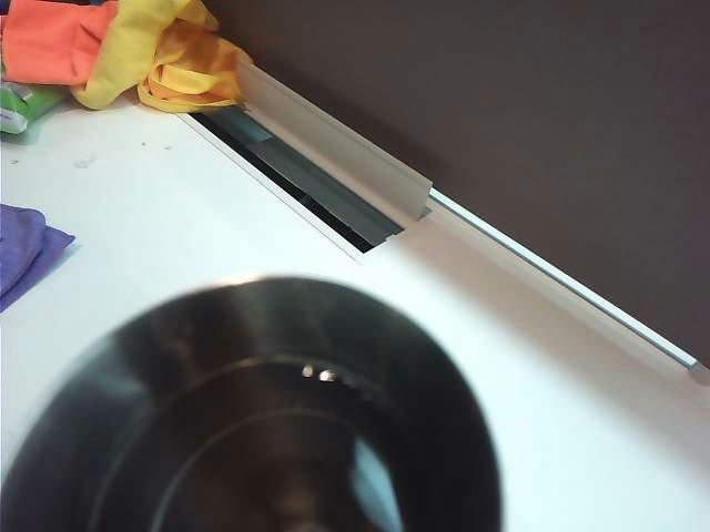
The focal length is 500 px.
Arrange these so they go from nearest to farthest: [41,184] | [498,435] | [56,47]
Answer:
1. [498,435]
2. [41,184]
3. [56,47]

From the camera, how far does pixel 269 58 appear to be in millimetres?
713

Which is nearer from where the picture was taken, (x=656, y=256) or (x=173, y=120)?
(x=656, y=256)

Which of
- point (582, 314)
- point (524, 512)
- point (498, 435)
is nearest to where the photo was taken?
point (524, 512)

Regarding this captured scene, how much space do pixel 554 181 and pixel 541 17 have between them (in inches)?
5.69

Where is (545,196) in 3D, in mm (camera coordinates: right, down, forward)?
(181, -67, 499)

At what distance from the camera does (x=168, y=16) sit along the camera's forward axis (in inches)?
25.81

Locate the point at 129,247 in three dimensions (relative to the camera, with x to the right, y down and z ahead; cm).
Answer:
(-23.1, -1.7, 50.5)

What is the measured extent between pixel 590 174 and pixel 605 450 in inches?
9.28

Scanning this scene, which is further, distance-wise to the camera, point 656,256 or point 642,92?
point 656,256

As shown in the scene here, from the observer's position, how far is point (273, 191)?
1.966 feet

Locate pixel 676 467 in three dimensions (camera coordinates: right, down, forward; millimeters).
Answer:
(255, 165, 409)

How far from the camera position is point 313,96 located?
68.4 centimetres

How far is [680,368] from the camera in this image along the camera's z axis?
483 millimetres

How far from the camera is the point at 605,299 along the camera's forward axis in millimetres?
536

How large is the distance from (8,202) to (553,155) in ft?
1.813

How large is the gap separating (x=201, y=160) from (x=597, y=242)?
1.506 feet

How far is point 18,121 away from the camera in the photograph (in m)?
0.578

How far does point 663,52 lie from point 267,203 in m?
0.401

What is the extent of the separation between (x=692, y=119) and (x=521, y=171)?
155 millimetres

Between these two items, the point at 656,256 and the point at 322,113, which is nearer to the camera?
the point at 656,256

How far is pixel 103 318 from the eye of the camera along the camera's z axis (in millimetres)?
442

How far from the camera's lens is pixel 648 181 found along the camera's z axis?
0.420 meters
